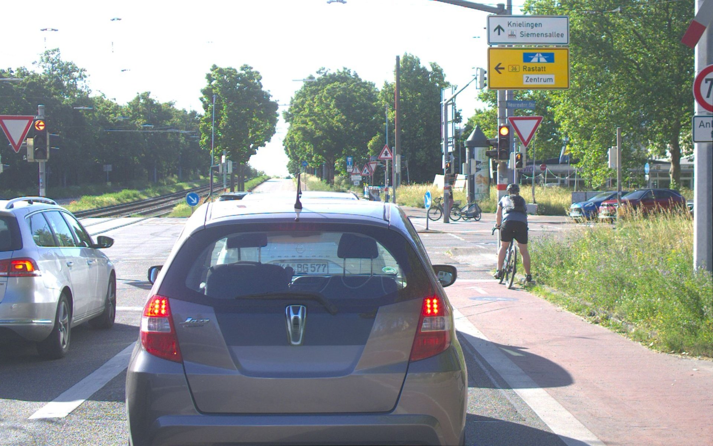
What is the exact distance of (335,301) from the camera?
7315 mm

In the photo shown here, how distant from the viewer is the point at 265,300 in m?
7.50

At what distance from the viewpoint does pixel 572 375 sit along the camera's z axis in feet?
36.4

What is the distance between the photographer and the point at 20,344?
11647 mm

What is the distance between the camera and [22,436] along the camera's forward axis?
26.9 ft

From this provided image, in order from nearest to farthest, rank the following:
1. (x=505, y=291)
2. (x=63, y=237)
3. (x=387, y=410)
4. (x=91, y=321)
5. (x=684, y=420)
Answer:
(x=387, y=410), (x=684, y=420), (x=63, y=237), (x=91, y=321), (x=505, y=291)

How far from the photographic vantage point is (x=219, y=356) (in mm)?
5849

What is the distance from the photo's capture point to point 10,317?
10992mm

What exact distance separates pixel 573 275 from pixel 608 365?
687 centimetres

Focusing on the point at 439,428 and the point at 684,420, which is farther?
the point at 684,420

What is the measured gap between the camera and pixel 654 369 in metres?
11.6

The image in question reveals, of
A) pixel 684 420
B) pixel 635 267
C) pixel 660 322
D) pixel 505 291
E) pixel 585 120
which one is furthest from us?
pixel 585 120

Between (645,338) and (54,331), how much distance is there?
6.25 meters

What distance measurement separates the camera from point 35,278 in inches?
440

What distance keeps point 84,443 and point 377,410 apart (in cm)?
280

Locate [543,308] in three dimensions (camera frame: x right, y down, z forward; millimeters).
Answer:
(2602, 1225, 17459)

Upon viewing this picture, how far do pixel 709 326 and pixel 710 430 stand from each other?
451 cm

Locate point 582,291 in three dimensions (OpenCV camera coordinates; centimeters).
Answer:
(327, 103, 1817)

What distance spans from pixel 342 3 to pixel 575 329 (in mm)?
13316

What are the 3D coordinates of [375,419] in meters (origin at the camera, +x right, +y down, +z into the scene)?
(0.10, 0.92, 5.85)

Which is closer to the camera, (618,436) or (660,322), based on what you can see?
(618,436)

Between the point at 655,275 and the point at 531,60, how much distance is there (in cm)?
1470

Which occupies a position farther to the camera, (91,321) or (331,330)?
(91,321)
